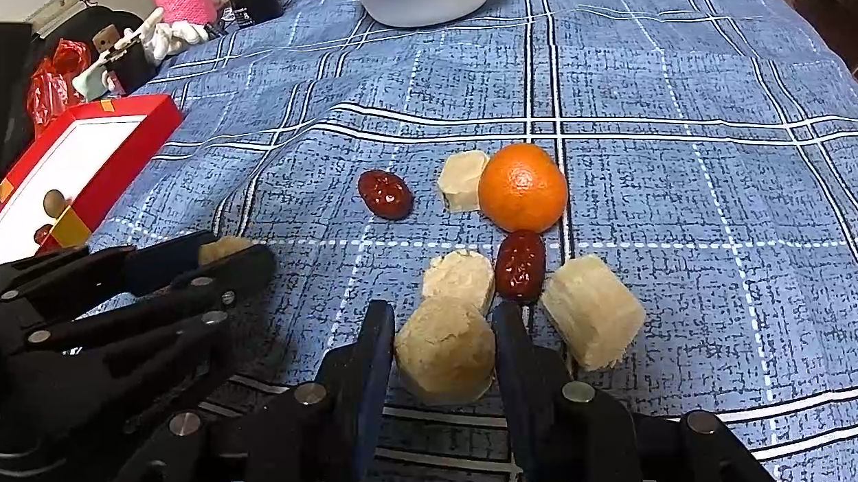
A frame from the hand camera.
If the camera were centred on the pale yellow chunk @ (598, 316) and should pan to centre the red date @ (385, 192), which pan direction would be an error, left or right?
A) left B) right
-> B)
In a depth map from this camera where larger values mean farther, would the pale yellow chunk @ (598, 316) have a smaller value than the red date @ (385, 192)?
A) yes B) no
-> A)
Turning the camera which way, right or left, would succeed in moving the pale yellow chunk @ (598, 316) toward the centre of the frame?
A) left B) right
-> B)
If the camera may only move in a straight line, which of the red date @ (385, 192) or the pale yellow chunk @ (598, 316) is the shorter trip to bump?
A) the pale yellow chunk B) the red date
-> A)
